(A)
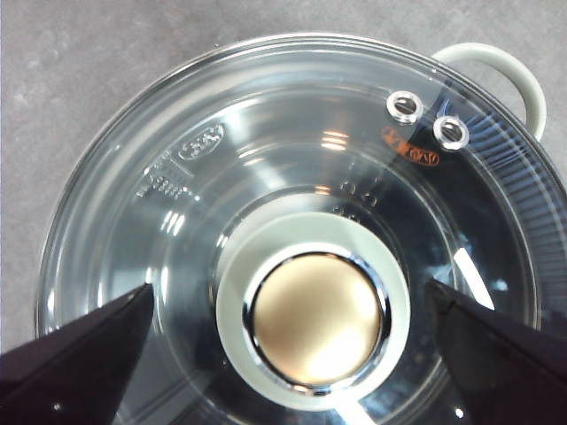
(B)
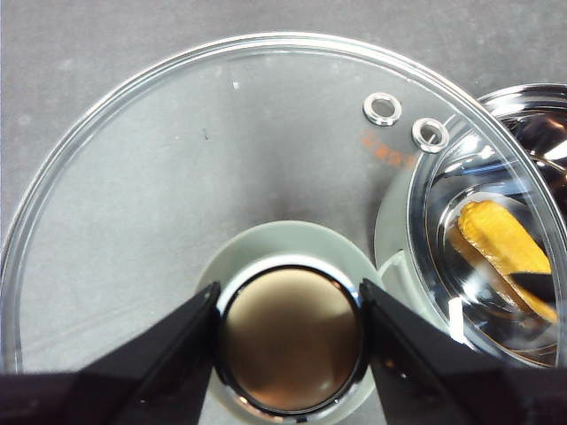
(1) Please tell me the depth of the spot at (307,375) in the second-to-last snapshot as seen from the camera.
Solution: I'd say 12.2 centimeters.
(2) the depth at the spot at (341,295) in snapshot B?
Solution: Roughly 10.8 centimeters.
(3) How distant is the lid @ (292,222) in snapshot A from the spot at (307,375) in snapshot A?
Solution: Approximately 4.9 centimeters.
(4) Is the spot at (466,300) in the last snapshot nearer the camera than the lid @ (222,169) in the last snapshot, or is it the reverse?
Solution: Looks like the spot at (466,300) in the last snapshot.
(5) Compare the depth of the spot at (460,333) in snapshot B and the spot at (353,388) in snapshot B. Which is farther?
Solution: The spot at (460,333) in snapshot B is further.
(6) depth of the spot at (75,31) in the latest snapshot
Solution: 53.7 centimeters.
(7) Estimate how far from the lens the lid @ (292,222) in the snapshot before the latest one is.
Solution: Roughly 13.7 centimeters.
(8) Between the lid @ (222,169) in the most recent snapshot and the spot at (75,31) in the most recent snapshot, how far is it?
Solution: 28.7 centimeters
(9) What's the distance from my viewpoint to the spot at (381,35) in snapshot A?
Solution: Roughly 34.0 centimeters.
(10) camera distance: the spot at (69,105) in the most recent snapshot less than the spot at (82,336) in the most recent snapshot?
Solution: No
